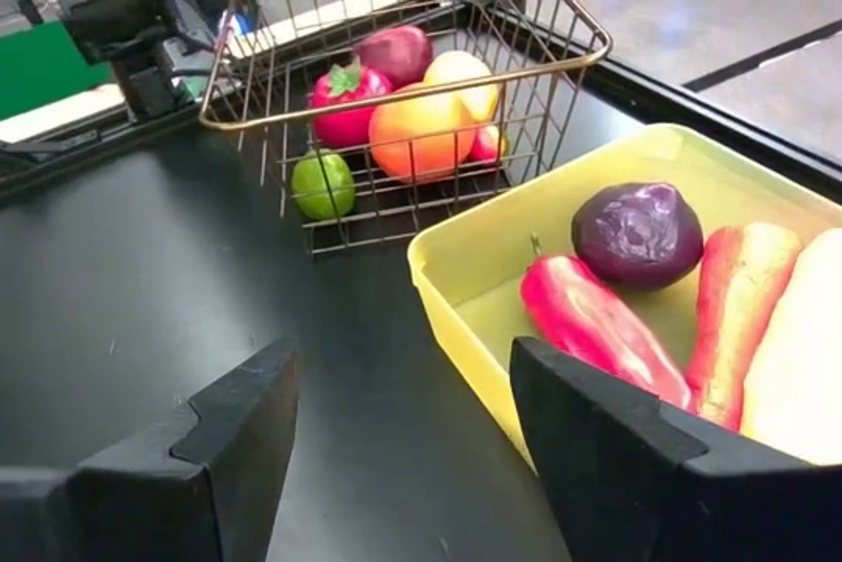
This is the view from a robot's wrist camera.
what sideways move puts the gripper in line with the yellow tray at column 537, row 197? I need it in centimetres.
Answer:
8 right
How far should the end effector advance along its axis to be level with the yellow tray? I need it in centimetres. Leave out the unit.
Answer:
19
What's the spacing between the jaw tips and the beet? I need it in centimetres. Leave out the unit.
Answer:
21
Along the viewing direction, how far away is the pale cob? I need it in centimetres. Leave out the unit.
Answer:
21
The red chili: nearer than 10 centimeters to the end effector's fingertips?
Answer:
No
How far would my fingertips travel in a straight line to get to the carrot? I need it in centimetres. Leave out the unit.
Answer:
22
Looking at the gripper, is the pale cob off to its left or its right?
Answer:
right
